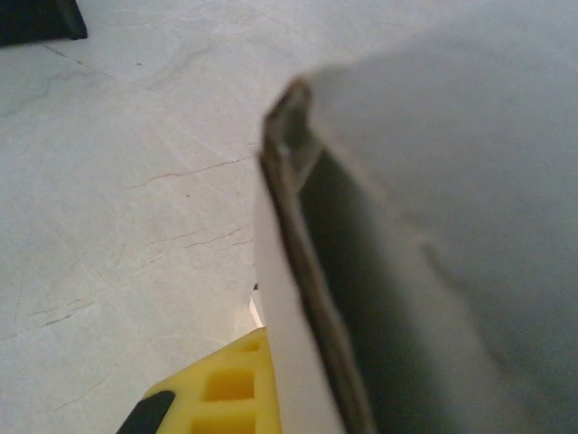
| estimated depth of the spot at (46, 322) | 0.121 m |
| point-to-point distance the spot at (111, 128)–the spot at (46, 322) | 0.079 m |
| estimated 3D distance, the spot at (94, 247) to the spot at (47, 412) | 0.055 m |
